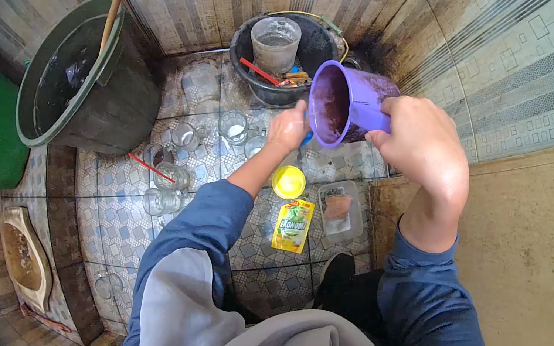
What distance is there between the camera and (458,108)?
1.220 ft

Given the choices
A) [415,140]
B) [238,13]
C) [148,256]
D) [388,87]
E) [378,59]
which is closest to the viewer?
[415,140]

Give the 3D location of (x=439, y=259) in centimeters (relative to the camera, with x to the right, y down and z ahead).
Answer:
(20.4, 11.4, 22.0)

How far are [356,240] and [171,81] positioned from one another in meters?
0.843

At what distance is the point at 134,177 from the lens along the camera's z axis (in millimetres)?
668

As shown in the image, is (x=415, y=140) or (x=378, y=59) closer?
(x=415, y=140)

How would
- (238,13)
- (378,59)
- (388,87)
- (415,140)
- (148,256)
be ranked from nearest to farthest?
1. (415,140)
2. (148,256)
3. (388,87)
4. (238,13)
5. (378,59)

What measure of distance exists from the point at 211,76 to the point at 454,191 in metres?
0.768

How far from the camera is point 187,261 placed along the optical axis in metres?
0.231

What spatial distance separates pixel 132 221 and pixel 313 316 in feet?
2.394

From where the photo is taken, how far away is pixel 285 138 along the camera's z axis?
43.1cm

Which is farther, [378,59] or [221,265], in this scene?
[378,59]

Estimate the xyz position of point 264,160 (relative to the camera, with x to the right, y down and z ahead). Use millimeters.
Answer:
(-22, -23, 402)

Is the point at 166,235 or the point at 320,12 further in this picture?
the point at 320,12

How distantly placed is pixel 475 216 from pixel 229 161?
2.114 feet

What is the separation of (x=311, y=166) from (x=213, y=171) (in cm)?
30.8

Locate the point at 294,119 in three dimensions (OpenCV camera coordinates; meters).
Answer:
(0.034, -0.106, 0.440)

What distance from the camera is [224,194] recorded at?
321 mm

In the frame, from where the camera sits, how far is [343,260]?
2.154 ft

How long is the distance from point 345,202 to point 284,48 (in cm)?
46.9

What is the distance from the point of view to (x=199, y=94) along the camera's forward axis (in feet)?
2.321

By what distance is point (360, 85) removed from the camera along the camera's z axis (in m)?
0.284

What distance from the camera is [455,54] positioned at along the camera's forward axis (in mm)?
342
